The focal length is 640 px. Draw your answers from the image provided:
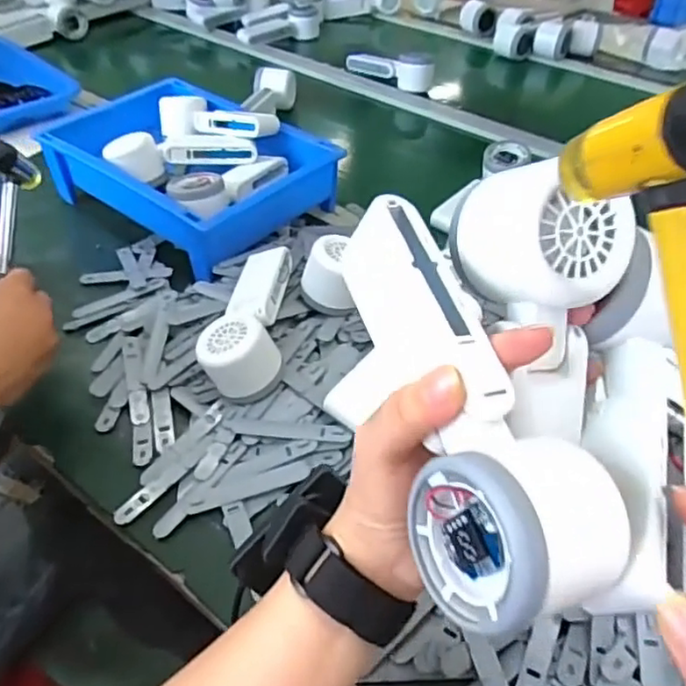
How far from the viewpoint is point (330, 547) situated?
0.910ft

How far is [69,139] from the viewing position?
0.755m

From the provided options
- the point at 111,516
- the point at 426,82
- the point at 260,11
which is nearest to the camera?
the point at 111,516

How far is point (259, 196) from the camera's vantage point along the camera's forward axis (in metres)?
0.678

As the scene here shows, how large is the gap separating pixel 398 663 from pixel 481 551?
22.5 cm

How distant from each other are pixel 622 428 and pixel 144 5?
1474mm

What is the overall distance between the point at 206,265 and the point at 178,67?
981 mm

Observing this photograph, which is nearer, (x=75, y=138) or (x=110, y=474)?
(x=110, y=474)

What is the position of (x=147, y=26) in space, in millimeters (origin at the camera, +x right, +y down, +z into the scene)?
(-434, -703, 1417)

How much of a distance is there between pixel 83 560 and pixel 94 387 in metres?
0.296

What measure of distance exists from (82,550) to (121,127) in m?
0.511

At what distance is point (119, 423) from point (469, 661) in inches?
12.92

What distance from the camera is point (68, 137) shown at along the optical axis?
75.6cm

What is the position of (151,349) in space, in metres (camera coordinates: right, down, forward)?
(-0.174, 0.006, 0.579)

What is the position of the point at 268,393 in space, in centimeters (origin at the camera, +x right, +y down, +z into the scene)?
(-6.1, 4.2, 52.8)

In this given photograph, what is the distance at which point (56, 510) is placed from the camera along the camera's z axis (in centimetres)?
61.6

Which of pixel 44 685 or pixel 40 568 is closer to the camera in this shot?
pixel 40 568

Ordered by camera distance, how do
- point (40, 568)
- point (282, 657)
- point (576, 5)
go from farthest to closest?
point (576, 5), point (40, 568), point (282, 657)

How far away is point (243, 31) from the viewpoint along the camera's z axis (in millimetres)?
1275

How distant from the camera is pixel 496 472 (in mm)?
199

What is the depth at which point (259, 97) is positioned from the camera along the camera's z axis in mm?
968

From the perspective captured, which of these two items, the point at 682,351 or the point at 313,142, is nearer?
the point at 682,351

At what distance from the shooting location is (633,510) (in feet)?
0.731
